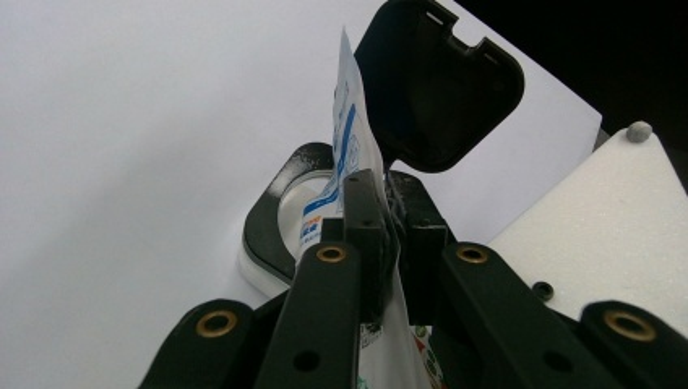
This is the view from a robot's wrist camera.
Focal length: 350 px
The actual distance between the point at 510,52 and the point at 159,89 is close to 383 mm.
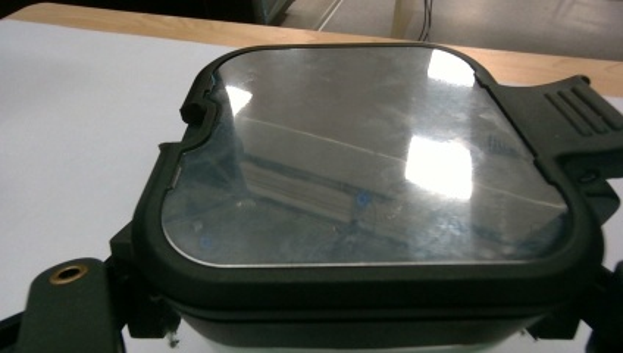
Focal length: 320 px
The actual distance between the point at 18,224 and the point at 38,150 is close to 69 mm.
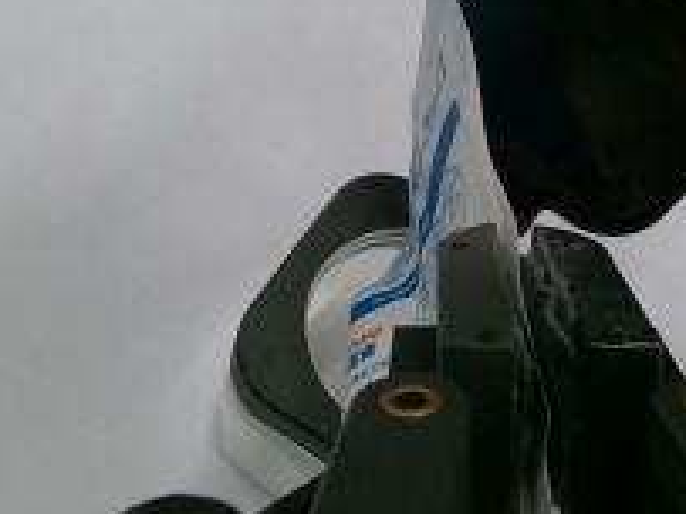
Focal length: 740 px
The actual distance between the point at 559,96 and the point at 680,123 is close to 29 mm.
